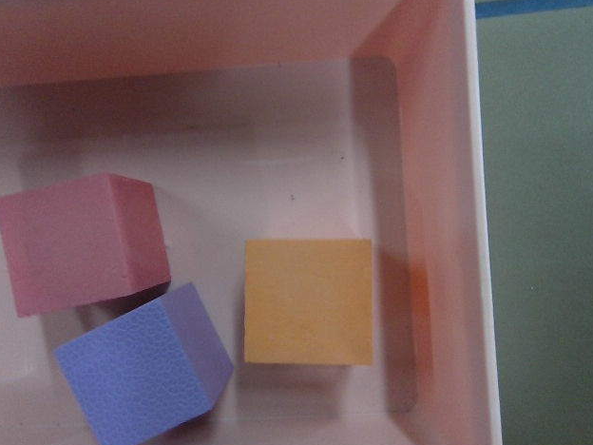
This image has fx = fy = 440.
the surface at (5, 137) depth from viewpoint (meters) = 0.283
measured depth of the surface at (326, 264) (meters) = 0.213
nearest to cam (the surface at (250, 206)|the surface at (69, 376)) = surface at (69, 376)
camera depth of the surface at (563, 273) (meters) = 0.269
